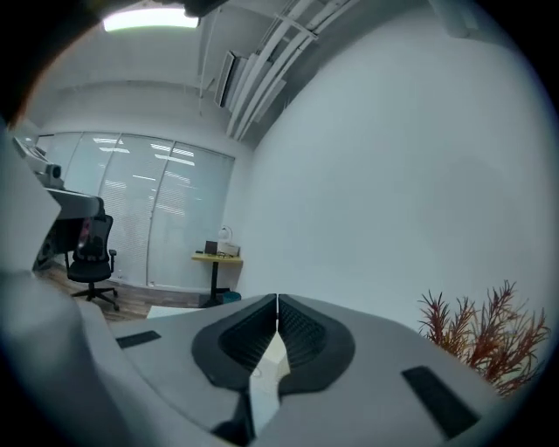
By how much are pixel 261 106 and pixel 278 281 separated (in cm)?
209.6

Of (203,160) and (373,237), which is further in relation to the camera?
(203,160)

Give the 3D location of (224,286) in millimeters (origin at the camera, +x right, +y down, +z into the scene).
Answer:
(-862, 915, 1874)

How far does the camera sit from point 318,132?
2.348ft

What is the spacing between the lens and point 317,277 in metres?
0.556

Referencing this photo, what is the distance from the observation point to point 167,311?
0.324 metres

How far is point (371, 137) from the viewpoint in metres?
0.409

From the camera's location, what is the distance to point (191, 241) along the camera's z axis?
5.835 ft

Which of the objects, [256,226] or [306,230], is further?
[256,226]

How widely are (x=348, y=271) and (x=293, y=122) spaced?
4.393ft

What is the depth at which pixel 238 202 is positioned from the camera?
2121mm

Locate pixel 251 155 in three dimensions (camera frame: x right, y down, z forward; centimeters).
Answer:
(-52.4, -135.2, 224.5)

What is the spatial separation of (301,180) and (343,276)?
604 millimetres

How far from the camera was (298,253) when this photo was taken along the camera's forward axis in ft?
2.308

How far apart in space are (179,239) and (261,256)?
1459 millimetres

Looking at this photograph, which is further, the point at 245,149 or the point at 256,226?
the point at 245,149

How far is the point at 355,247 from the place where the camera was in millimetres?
433
